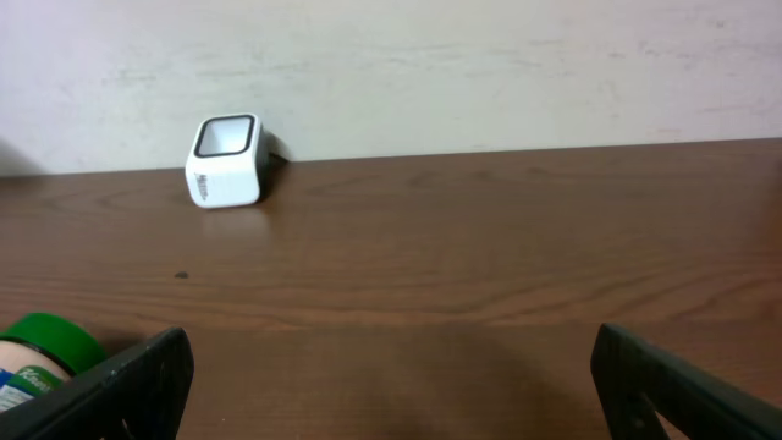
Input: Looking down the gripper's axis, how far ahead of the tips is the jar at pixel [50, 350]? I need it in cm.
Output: 11.9cm
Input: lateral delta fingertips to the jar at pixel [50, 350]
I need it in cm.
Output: 21.5cm left
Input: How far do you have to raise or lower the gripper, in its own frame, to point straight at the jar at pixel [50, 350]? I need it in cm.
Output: 10.9cm down
